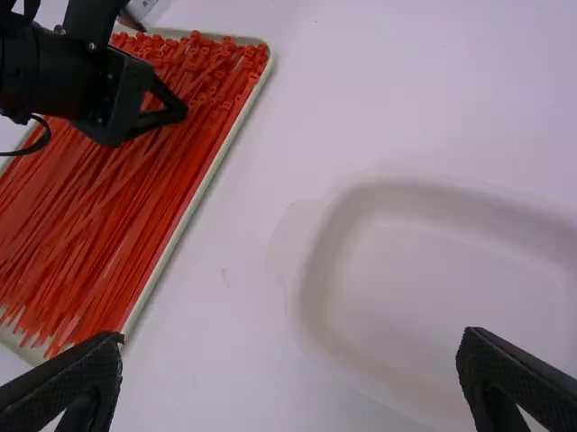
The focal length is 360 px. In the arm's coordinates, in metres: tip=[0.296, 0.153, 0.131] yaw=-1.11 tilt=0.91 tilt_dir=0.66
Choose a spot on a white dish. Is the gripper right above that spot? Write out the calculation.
White dish: pixel (433, 279)
Where the gripper would land: (349, 368)
Error right in the picture ≈ 0.061 m
Error up in the picture ≈ 0.059 m
Picture right, in the arm's axes = (cos(yaw), sin(yaw)) = (cos(-1.11), sin(-1.11)) = (0.445, -0.896)
Picture up, in the arm's axes = (-sin(yaw), cos(yaw)) = (0.896, 0.445)
Move = error right * picture right + error up * picture up = 0.061 * (0.445, -0.896) + 0.059 * (0.896, 0.445) = (0.080, -0.028) m
Goal = tip + move = (0.296, 0.153) + (0.080, -0.028) = (0.376, 0.125) m
Length of the move = sqrt(0.080^2 + (-0.028)^2) = 0.085 m
Lined up (within 0.02 m)? 0.085 >= 0.02, so no
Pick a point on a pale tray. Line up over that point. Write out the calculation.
Pale tray: pixel (135, 200)
Where the gripper would land: (349, 368)
Error right in the picture ≈ -0.189 m
Error up in the picture ≈ 0.148 m
Picture right, in the arm's axes = (cos(yaw), sin(yaw)) = (cos(-1.11), sin(-1.11)) = (0.445, -0.896)
Picture up, in the arm's axes = (-sin(yaw), cos(yaw)) = (0.896, 0.445)
Move = error right * picture right + error up * picture up = -0.189 * (0.445, -0.896) + 0.148 * (0.896, 0.445) = (0.049, 0.235) m
Goal = tip + move = (0.296, 0.153) + (0.049, 0.235) = (0.345, 0.388) m
Length of the move = sqrt(0.049^2 + 0.235^2) = 0.240 m
Lined up before moving (within 0.02 m)? 0.240 >= 0.02, so no
